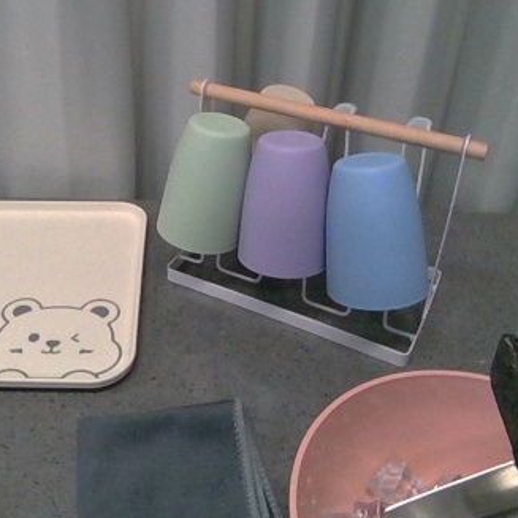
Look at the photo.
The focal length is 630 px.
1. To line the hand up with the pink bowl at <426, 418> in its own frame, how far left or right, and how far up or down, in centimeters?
Right: 14.7 cm, down: 23.1 cm
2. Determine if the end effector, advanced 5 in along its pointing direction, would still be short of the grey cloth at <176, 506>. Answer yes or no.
Yes
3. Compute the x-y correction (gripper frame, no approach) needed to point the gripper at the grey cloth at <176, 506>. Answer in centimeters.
Left: 0.4 cm, down: 29.0 cm
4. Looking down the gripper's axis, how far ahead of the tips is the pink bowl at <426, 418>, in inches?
About 7.5 in
